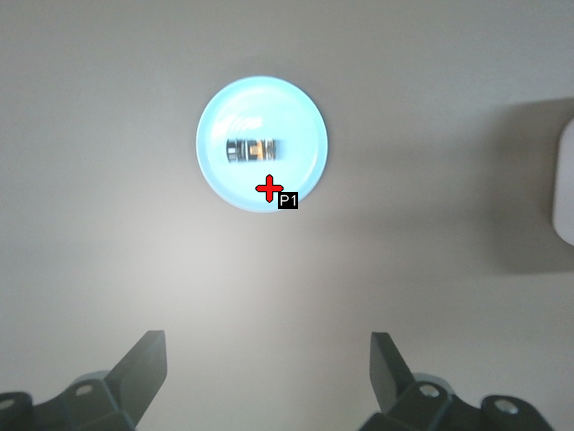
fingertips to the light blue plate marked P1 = 367 mm
